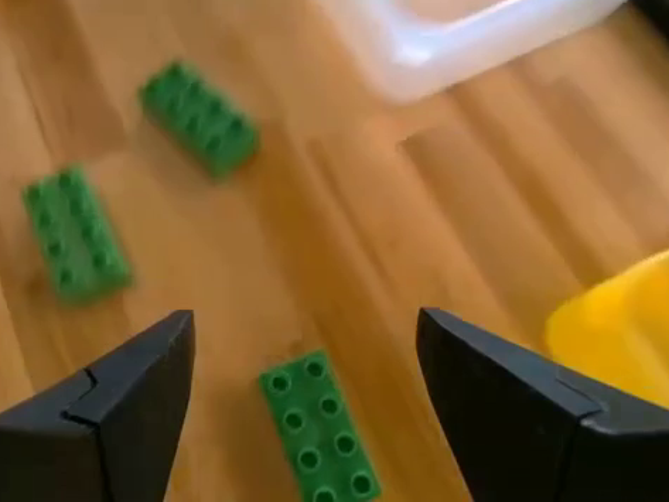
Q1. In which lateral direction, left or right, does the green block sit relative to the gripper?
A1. right

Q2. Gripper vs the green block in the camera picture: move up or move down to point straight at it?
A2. down

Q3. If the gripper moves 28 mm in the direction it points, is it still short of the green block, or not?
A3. yes

